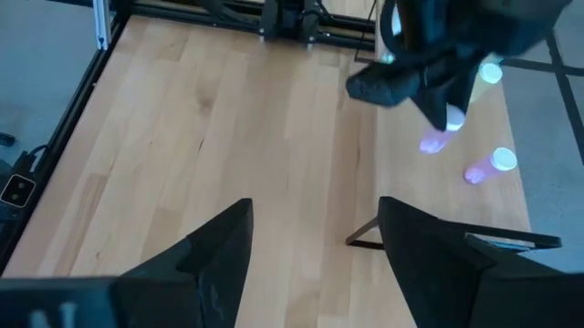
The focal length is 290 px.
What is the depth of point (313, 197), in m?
0.51
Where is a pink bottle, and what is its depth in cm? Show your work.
Location: (499, 162)
Endpoints: (464, 176), (513, 154)
Apparent span = √((513 − 464)² + (176 − 154)²) = 54 px
Physical span ≈ 6.1 cm
Depth = focal length × physical span / apparent span = 290 × 6.1 / 54 = 32.8 cm
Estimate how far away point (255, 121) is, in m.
0.56
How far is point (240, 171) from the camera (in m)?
0.52
